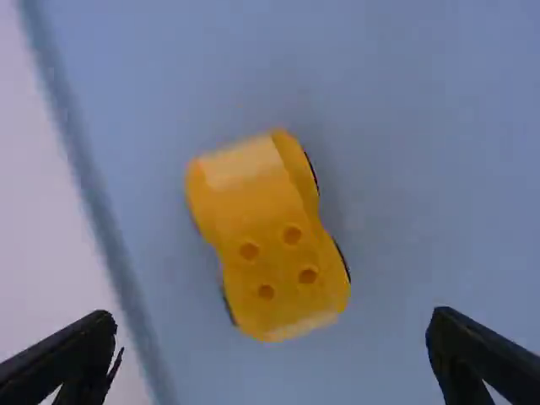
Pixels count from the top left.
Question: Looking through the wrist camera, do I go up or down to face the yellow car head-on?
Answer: up

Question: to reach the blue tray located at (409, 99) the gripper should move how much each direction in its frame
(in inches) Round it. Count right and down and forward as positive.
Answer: (3, -2, 4)

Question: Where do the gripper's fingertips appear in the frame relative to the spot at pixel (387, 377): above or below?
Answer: above

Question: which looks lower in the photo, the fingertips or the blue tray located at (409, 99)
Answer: the fingertips

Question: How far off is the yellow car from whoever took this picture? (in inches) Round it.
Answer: 5

